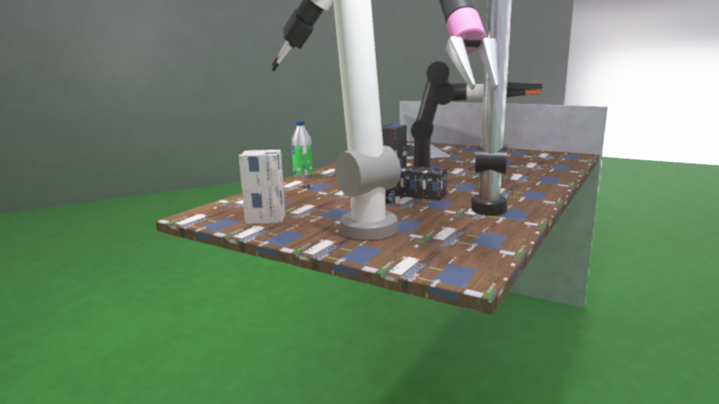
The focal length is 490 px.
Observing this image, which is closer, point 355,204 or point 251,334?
point 355,204

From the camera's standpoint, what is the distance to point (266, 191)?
1194 mm

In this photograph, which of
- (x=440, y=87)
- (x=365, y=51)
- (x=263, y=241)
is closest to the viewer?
(x=365, y=51)

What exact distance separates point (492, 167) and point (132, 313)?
5.770 ft

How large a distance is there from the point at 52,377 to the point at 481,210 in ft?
5.296

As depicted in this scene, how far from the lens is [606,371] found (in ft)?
5.581

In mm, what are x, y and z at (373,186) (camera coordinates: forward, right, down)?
(1065, 31, -34)

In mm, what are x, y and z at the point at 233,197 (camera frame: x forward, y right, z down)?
(1457, -375, -13)

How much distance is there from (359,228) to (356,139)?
195mm

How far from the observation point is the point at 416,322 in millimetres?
2045

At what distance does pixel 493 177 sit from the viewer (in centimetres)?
121.9

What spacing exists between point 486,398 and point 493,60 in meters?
1.159

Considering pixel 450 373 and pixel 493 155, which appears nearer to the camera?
pixel 493 155

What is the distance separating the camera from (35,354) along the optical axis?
1886 mm

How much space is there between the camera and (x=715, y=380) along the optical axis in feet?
5.385

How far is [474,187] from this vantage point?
1.495 m

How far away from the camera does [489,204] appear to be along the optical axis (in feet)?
4.004
